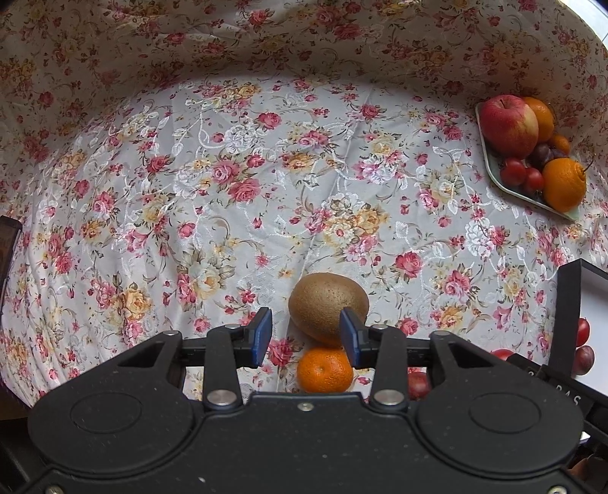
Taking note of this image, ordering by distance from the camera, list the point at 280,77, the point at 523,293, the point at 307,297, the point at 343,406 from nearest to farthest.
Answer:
the point at 343,406 → the point at 307,297 → the point at 523,293 → the point at 280,77

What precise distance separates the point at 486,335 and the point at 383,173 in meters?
0.185

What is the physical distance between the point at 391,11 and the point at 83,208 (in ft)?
1.319

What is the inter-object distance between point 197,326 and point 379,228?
17.6 cm

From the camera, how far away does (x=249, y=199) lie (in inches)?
9.78

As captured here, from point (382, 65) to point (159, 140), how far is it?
0.276 m

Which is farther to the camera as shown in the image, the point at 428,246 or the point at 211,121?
the point at 211,121

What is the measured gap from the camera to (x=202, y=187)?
25.1cm

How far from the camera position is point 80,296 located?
213 mm

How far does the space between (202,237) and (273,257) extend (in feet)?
0.215

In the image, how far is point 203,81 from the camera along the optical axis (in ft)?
0.971

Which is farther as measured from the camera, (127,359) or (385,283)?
(385,283)

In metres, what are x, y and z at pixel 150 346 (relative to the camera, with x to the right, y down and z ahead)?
(-0.053, 0.034, 0.082)

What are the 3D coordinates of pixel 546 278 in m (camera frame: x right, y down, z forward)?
(0.270, 0.035, 0.233)

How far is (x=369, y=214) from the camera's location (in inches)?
9.76

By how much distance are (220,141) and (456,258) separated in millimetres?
258

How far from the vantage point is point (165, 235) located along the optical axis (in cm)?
23.2

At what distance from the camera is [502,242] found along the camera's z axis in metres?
0.245

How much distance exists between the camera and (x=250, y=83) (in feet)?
0.965

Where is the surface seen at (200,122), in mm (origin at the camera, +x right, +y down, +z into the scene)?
(-116, -137, 275)

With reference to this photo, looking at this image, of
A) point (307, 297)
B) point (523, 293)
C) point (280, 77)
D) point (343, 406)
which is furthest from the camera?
point (280, 77)

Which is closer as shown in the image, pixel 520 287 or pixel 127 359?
pixel 127 359

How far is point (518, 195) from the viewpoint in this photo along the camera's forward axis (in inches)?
9.91
